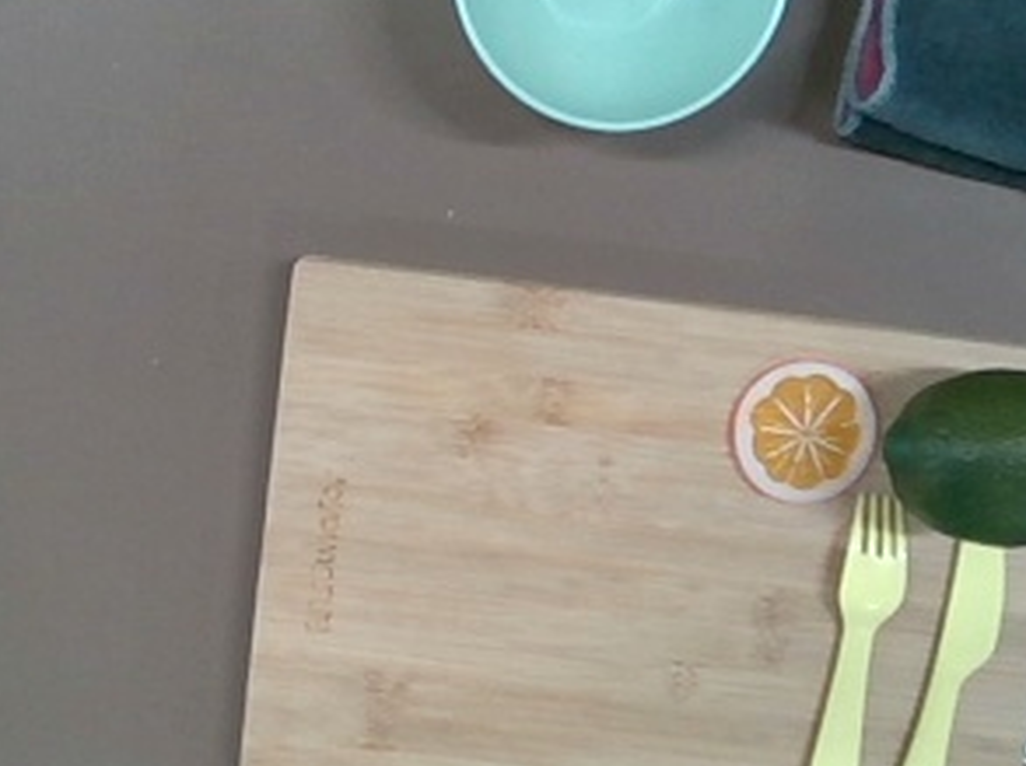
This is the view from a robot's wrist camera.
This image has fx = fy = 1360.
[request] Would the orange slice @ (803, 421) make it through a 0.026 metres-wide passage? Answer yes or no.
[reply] no
